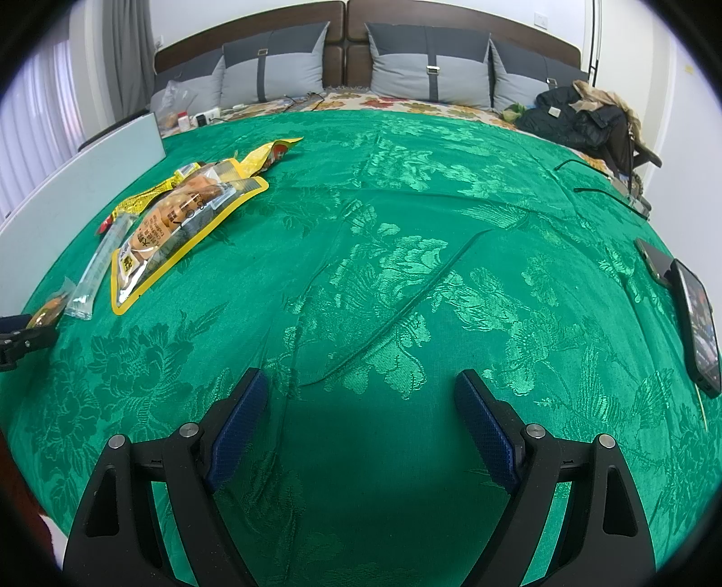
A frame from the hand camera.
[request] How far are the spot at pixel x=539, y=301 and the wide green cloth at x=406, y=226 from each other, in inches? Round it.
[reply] 4 inches.
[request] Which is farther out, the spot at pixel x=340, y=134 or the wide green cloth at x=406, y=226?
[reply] The spot at pixel x=340, y=134.
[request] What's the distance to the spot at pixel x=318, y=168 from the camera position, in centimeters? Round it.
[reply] 27 centimeters.
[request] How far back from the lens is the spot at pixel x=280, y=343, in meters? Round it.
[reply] 0.13 meters.
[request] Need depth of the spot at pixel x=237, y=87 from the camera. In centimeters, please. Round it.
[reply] 98 centimeters.
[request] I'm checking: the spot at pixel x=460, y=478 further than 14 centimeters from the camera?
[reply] No.
